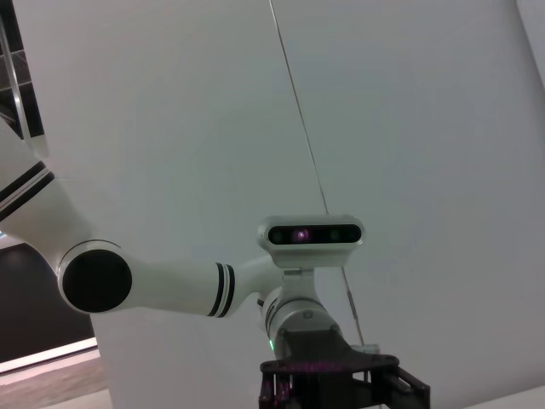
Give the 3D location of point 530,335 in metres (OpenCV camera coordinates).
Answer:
(0.380, 0.195, 0.782)

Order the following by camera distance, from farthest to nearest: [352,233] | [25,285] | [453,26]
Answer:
[25,285] > [453,26] > [352,233]

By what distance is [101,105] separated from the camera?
79.0 cm

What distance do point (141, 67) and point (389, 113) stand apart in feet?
1.250

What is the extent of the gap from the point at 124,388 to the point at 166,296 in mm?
366

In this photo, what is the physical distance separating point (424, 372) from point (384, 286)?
144 mm

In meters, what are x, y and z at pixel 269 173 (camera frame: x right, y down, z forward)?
(-0.013, -0.049, 0.782)

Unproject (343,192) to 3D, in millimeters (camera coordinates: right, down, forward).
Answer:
(99, -19, 779)

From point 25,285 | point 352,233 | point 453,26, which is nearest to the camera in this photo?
point 352,233

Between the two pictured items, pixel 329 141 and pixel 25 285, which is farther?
pixel 25 285

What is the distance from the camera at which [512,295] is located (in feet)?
2.557

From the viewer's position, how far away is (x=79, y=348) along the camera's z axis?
2.501 meters

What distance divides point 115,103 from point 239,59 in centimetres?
20.1

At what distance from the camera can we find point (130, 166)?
787 mm

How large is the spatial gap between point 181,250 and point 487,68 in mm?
527

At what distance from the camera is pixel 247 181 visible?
2.568 feet

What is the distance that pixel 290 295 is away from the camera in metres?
0.478

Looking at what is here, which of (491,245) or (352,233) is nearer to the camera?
(352,233)

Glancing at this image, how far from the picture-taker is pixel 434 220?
0.777 metres

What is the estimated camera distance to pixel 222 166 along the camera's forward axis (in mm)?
784

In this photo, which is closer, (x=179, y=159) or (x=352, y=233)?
(x=352, y=233)

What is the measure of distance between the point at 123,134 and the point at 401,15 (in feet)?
1.478

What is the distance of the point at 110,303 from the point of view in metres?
0.449
